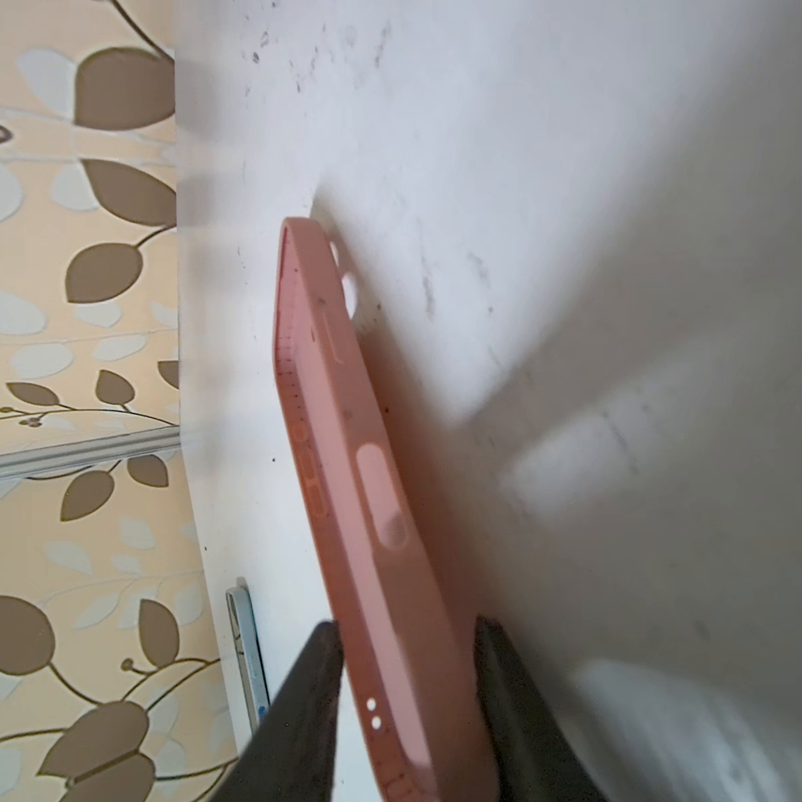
Query: How far apart are the jaw tips and the pink phone case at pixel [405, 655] in inches? Answer in JSON.
Result: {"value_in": 0.7}
